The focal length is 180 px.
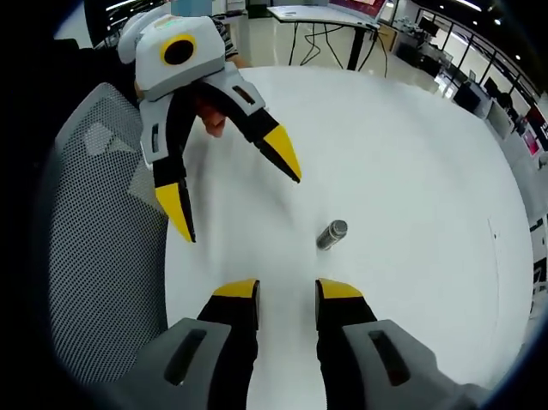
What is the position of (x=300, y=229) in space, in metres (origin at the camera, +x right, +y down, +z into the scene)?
(0.028, 0.026, 0.192)

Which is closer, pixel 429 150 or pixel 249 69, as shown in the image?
pixel 429 150

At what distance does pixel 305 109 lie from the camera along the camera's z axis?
278mm

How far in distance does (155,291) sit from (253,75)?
1.480 ft

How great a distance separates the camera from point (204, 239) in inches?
7.52

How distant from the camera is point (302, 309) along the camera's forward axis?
15.6cm

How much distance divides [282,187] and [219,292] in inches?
5.85

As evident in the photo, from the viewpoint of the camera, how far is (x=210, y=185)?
0.220 m

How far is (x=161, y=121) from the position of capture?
11.8 centimetres

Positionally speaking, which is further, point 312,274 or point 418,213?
point 418,213

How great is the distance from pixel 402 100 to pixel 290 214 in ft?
1.345

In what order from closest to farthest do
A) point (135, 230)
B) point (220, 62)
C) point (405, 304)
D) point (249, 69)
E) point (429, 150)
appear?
point (220, 62), point (405, 304), point (135, 230), point (429, 150), point (249, 69)

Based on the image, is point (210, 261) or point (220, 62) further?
point (210, 261)

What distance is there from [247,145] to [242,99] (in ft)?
0.380

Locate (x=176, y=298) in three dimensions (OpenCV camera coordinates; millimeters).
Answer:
(-109, 103, 162)

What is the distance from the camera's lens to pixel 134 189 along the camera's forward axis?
0.183m

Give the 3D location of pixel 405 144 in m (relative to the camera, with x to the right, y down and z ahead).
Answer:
(0.229, -0.106, 0.244)

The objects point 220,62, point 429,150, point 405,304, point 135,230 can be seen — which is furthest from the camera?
point 429,150

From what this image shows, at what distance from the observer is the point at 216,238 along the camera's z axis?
191mm

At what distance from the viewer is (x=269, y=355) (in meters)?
0.136

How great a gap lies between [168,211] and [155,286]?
0.134 m

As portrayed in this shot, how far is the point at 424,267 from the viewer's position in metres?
0.161

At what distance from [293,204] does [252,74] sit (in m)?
0.346
